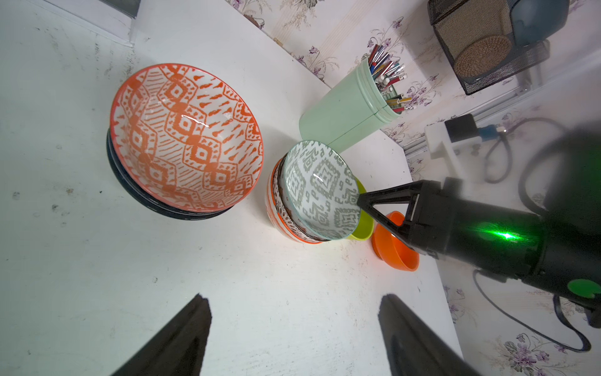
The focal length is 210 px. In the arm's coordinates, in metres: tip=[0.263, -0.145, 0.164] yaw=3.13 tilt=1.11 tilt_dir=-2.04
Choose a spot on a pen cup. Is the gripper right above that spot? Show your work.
Pen cup: at (351, 111)
Spot straight below the gripper: (186, 302)
Offset right in the image ≈ 0.160 m
Offset up in the image ≈ 0.251 m
Image right, in the arm's axes = (cos(yaw), sin(yaw)) = (cos(3.13), sin(3.13)) = (-1.000, 0.012)
Image up, in the arm's axes = (-sin(yaw), cos(yaw)) = (-0.012, -1.000)
Move = offset right × image right + offset up × image up = 0.160 × (-1.000, 0.012) + 0.251 × (-0.012, -1.000) = (-0.163, -0.249) m
Target = tip + move = (0.263, -0.145) + (-0.163, -0.249) = (0.100, -0.394) m
Length of the move = √((-0.163)² + (-0.249)²) = 0.298 m
Lined up (within 0.02 m)? 0.298 ≥ 0.02, so no
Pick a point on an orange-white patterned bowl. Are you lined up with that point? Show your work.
Orange-white patterned bowl: at (186, 133)
Spot straight below the gripper: (186, 302)
Offset right in the image ≈ -0.044 m
Offset up in the image ≈ 0.140 m
Image right, in the arm's axes = (cos(yaw), sin(yaw)) = (cos(3.13), sin(3.13)) = (-1.000, 0.012)
Image up, in the arm's axes = (-sin(yaw), cos(yaw)) = (-0.012, -1.000)
Move = offset right × image right + offset up × image up = -0.044 × (-1.000, 0.012) + 0.140 × (-0.012, -1.000) = (0.042, -0.141) m
Target = tip + move = (0.263, -0.145) + (0.042, -0.141) = (0.305, -0.286) m
Length of the move = √(0.042² + (-0.141)²) = 0.147 m
Lined up (within 0.02 m)? 0.147 ≥ 0.02, so no
